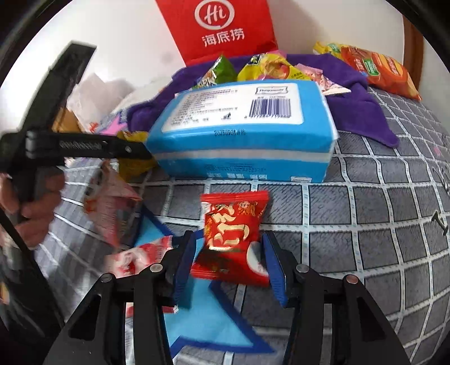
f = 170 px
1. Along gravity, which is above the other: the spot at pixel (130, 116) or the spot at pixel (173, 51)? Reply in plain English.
The spot at pixel (173, 51) is higher.
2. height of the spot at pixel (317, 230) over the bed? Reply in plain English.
It's 0.0 cm up.
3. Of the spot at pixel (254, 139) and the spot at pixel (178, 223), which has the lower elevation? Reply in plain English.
The spot at pixel (178, 223) is lower.
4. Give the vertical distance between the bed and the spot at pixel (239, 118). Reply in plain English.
It's 5.8 cm up.
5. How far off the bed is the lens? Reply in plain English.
The camera is at 12.3 cm.
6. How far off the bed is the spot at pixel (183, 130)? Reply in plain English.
It's 5.6 cm up.
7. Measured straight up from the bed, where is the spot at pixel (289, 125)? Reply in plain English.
It's 5.7 cm up.
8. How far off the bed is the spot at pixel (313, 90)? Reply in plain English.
It's 6.3 cm up.
